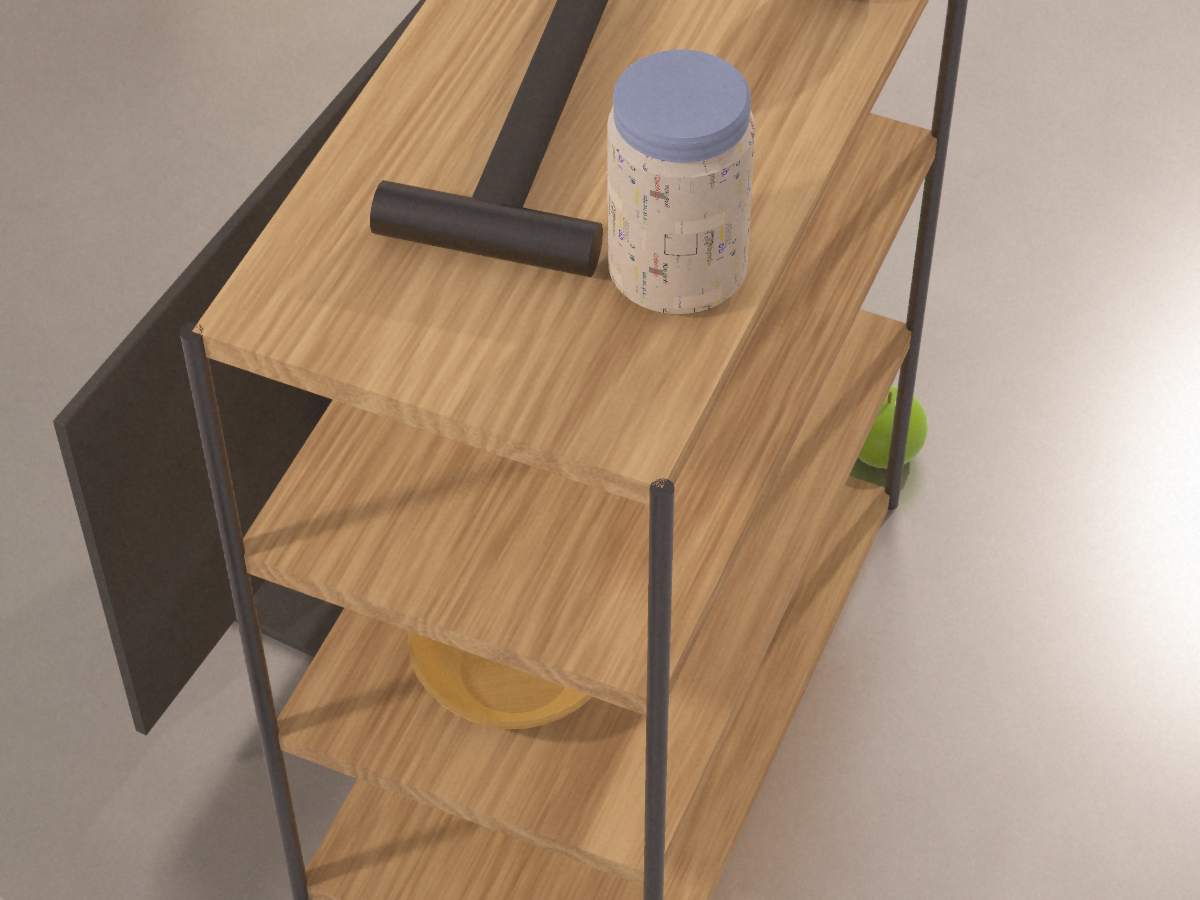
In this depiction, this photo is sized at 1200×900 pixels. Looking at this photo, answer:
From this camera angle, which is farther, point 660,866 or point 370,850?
point 370,850

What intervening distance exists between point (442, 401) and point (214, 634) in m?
0.523

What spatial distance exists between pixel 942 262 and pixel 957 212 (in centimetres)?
5.6

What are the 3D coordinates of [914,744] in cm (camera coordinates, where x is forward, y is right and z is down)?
(171.1, 21.0, 19.6)

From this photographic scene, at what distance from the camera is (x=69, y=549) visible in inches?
71.55

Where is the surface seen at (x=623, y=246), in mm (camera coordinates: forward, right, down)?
(1202, 11, -95)

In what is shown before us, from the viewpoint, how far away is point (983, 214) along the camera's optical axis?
79.52 inches

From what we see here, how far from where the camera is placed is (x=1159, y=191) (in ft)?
6.675

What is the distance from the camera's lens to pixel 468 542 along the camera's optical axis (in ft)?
4.466

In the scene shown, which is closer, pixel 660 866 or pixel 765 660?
pixel 660 866

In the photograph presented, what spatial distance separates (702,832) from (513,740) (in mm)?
214

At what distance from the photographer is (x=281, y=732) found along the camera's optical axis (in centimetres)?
149.4

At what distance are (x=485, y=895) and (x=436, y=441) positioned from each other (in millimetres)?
361

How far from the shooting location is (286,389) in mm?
1625

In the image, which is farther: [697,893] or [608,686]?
[697,893]

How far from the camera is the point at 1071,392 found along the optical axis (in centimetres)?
190.4

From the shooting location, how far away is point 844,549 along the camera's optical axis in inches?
70.62
